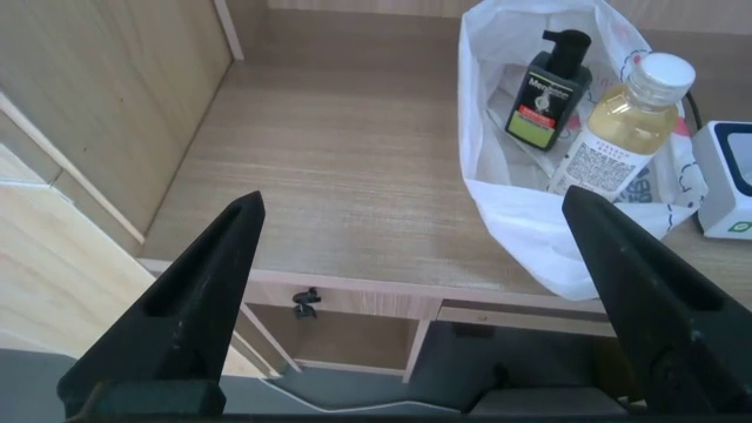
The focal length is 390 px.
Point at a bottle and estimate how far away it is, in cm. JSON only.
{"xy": [630, 125], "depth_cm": 30.4}
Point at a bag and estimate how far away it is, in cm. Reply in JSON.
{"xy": [505, 24], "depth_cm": 46.0}
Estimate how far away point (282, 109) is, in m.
0.513
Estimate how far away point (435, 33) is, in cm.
62.2
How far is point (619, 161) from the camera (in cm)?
32.4
